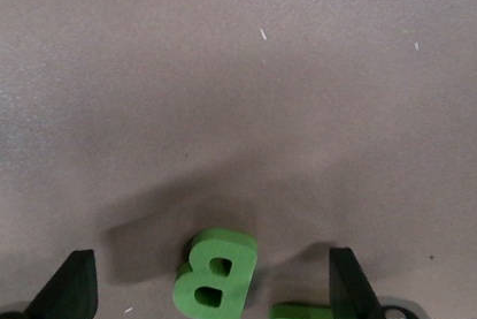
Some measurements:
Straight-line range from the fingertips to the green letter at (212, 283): 11 millimetres.
